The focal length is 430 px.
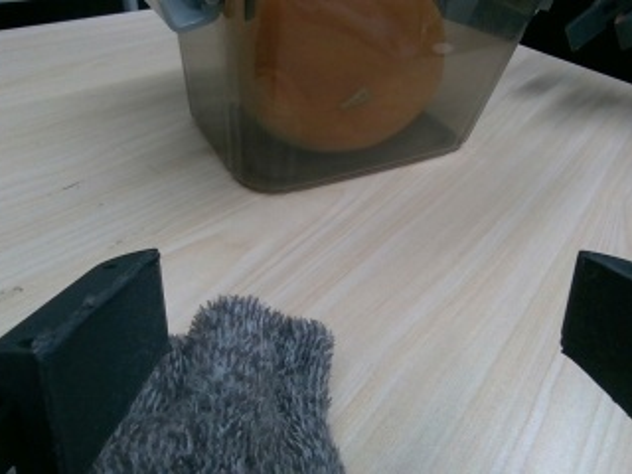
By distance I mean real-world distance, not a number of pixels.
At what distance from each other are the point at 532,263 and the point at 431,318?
8.5 centimetres

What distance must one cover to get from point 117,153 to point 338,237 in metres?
0.157

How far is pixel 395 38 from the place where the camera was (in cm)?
22.8

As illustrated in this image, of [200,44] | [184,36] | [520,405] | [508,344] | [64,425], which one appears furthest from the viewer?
[184,36]

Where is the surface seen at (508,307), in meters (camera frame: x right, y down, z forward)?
(0.102, 0.037, 0.223)

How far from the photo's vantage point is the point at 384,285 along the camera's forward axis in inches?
8.83

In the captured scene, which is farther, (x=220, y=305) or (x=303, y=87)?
(x=303, y=87)

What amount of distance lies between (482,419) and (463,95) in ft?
0.691

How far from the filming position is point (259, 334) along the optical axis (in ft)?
0.527

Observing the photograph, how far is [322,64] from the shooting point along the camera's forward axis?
21.9cm

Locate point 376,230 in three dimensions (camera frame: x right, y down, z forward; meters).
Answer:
(0.036, -0.004, 0.256)

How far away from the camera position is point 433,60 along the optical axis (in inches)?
9.97

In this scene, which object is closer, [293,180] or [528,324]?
[528,324]

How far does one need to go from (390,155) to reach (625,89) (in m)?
0.381

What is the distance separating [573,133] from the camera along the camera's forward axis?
0.386 m

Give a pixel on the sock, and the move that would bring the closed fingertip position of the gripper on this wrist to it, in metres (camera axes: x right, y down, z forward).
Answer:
(234, 394), offset (-0.037, 0.041, 0.019)

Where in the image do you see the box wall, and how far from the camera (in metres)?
(342, 149), 0.269 metres

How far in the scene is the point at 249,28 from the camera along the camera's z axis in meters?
0.195

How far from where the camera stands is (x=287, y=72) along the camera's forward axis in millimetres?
213
